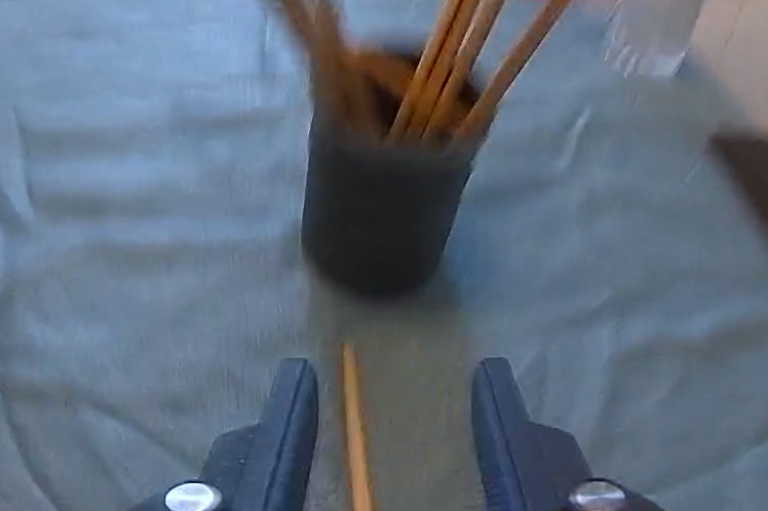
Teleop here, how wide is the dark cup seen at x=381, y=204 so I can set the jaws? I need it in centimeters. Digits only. 6.8
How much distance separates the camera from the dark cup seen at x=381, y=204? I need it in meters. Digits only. 0.262
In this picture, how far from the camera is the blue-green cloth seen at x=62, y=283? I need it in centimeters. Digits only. 28.6
